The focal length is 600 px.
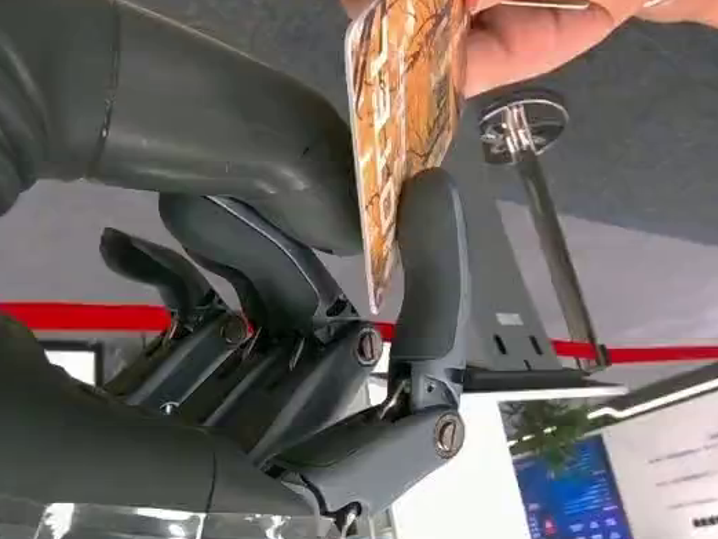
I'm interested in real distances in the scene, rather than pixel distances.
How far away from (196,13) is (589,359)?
1.359 meters

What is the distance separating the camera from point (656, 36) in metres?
1.775

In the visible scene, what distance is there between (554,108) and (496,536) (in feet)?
7.630

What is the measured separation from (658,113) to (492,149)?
64.0 cm

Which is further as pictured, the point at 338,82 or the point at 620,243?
the point at 620,243

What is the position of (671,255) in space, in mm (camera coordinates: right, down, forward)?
(1795, -80, 3294)

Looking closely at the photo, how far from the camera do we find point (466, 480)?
3.240 meters

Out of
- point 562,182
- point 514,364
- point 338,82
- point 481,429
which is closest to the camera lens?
point 514,364

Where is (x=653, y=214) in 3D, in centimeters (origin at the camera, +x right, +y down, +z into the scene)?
(144.3, -27.1, 282.6)

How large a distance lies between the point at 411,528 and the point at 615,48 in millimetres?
2363

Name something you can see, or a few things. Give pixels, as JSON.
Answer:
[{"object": "card", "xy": [403, 116]}]

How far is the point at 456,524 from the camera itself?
3078 mm

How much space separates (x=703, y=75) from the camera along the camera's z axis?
1967 mm

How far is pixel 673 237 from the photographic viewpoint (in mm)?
3098

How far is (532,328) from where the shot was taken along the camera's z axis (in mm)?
1259

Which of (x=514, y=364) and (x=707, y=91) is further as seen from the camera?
(x=707, y=91)

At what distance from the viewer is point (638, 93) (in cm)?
200.6

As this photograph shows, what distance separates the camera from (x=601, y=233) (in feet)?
9.569
